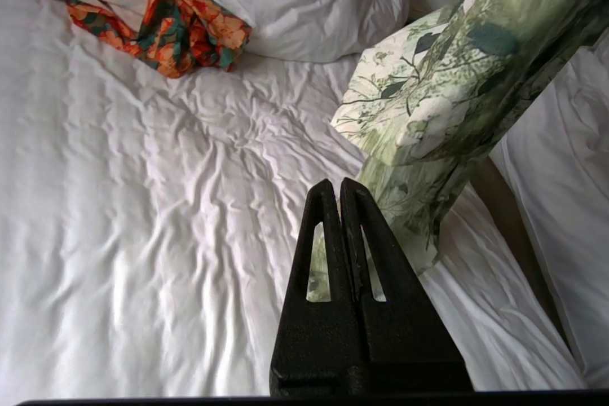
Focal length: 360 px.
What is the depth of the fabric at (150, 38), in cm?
79.0
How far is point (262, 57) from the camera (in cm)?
97.0
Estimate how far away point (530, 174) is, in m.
1.300
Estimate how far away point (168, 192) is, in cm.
65.4
